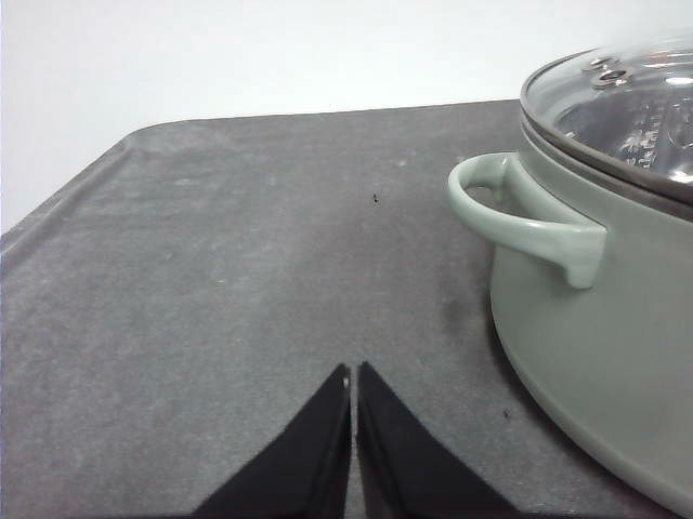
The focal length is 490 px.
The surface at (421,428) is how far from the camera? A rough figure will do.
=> 9 centimeters
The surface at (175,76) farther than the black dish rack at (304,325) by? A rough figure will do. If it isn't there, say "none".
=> none
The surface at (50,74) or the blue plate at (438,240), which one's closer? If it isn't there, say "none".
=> none
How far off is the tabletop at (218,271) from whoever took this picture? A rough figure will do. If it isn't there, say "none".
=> 39 centimeters
